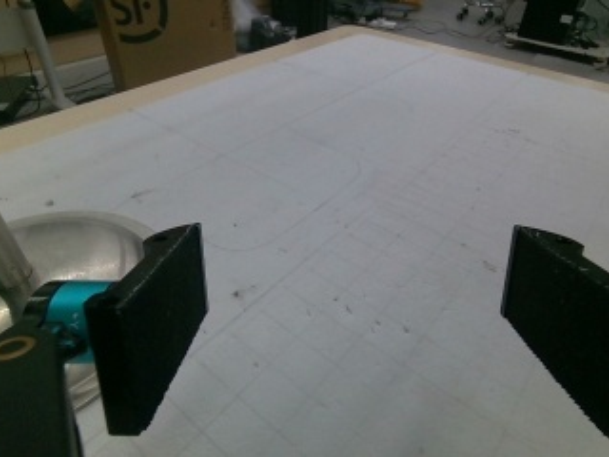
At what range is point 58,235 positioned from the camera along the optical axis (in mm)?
248

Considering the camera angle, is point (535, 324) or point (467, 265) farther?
point (467, 265)

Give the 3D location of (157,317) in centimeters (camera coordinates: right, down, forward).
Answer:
(-2.8, 1.7, 8.0)

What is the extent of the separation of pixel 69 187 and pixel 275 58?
0.335 m

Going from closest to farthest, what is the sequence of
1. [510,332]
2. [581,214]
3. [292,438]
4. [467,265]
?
[292,438] < [510,332] < [467,265] < [581,214]

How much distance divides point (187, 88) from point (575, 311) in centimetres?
44.4

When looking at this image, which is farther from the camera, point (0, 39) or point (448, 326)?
point (0, 39)

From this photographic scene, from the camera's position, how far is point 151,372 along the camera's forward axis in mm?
77

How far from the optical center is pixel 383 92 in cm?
45.4

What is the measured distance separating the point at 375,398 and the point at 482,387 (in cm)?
4.9

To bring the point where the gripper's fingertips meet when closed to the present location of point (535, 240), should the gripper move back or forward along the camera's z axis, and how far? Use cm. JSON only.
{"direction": "back", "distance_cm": 2.5}

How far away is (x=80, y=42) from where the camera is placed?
203.2 cm

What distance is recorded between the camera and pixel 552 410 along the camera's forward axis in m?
0.173

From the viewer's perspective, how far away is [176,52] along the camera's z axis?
1.602 meters

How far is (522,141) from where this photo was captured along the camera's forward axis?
1.216ft

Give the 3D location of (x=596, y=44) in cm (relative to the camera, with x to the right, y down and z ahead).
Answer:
(172.7, -108.6, 238.0)

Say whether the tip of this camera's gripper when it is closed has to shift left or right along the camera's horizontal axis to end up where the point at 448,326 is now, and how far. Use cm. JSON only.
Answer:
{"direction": "right", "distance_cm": 6.0}

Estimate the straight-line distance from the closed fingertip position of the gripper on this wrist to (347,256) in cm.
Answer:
13.4

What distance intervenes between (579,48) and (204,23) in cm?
209.2

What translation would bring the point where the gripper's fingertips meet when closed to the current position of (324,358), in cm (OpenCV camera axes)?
(-0.3, 5.3, 7.8)

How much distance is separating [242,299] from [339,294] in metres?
0.052

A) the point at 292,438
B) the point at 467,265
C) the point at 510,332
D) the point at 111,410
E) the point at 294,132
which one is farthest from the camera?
the point at 294,132

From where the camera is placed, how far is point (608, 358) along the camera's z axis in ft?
0.220

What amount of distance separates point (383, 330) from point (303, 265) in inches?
2.37

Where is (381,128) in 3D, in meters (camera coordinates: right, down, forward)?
(0.072, -0.093, 0.383)

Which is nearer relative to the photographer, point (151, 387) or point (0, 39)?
point (151, 387)

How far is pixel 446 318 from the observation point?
21.1cm
